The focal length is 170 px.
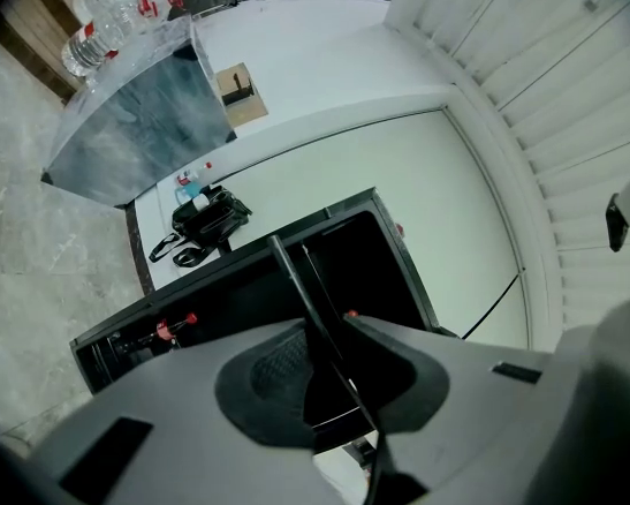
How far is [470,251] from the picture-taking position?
1.022 m

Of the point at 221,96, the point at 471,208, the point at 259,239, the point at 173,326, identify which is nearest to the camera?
the point at 259,239

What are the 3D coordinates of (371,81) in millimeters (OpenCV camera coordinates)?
(372, -1147, 810)

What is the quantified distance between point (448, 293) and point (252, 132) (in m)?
1.560

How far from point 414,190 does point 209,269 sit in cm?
120.0

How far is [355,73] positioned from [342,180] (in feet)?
2.637

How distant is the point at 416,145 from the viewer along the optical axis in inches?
40.64

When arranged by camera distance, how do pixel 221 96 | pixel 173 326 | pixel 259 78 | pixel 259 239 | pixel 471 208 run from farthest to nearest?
1. pixel 471 208
2. pixel 259 78
3. pixel 221 96
4. pixel 173 326
5. pixel 259 239

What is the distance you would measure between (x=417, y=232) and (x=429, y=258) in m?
0.191

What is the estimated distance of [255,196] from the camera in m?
0.962

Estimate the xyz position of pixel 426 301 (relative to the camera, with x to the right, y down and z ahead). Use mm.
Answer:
(221, 103, 308)

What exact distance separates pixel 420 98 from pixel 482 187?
91.2 centimetres

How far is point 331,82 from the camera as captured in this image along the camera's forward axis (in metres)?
0.791

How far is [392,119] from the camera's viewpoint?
3.396 feet

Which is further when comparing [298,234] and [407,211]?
[407,211]

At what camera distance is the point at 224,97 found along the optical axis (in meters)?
0.656

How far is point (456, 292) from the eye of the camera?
100.5cm

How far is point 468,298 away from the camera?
39.88 inches

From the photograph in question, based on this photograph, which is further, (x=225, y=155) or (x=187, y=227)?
(x=225, y=155)

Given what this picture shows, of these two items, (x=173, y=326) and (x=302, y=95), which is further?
(x=302, y=95)

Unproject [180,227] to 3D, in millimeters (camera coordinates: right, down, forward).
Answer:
(-601, -97, 665)

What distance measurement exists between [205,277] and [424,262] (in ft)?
3.735

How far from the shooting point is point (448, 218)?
3.339ft
